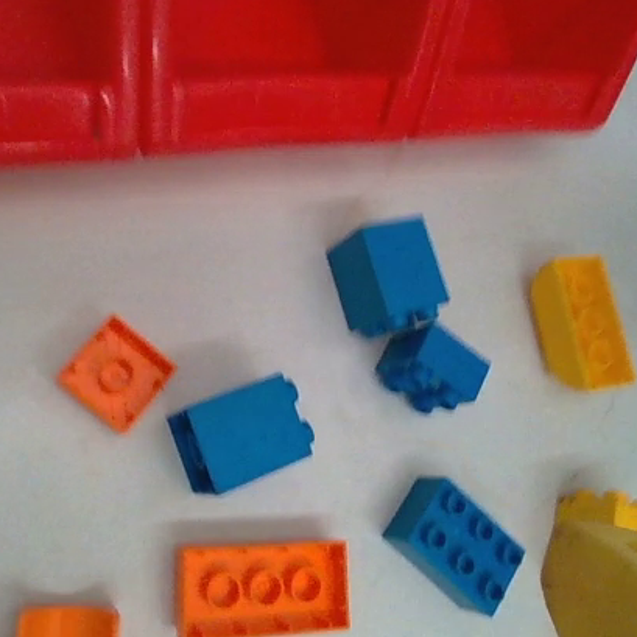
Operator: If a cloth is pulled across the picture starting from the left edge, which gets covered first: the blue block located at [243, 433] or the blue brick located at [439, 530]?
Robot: The blue block
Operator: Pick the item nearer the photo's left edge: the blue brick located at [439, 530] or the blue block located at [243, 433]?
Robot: The blue block
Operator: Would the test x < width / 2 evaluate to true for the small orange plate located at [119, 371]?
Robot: Yes
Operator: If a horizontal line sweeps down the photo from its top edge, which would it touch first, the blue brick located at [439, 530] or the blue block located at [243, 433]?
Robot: The blue block
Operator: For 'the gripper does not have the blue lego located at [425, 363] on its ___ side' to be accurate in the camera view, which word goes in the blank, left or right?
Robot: Left
